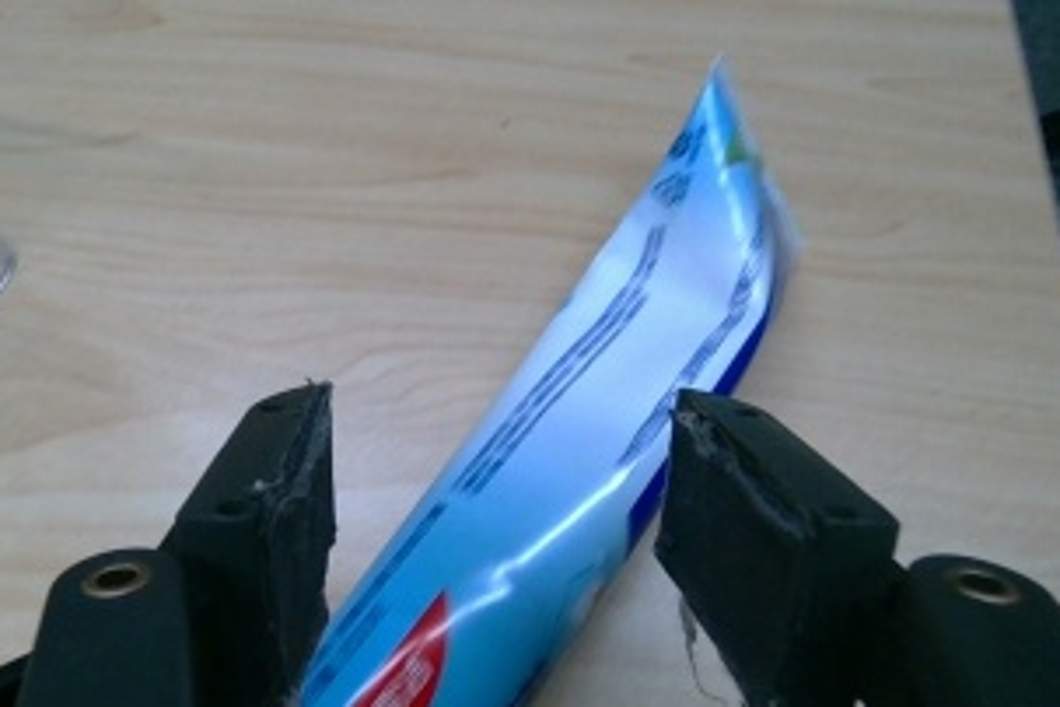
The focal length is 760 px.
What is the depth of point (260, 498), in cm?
7.6
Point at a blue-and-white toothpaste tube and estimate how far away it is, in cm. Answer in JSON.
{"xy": [460, 621], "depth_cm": 12.6}
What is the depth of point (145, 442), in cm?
18.9
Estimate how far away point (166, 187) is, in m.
0.235
